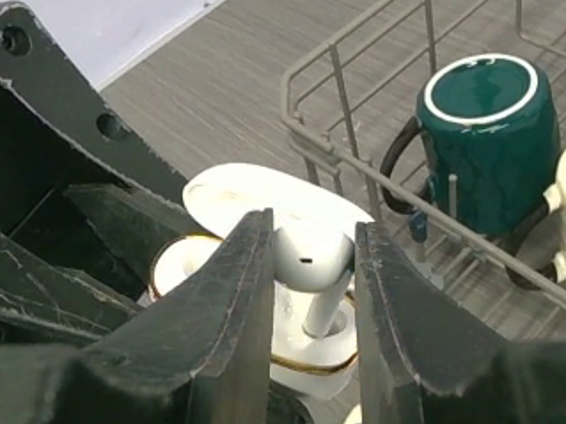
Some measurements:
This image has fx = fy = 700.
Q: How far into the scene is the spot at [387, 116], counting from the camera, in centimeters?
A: roughly 57.7 cm
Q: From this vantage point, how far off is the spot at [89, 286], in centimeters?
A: roughly 16.6 cm
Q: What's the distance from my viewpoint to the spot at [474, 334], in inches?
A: roughly 3.4 in
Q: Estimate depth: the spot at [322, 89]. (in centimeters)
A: roughly 61.5 cm
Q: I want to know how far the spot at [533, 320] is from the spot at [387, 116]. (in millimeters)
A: roughly 216 mm
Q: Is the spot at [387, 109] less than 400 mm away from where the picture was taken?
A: no
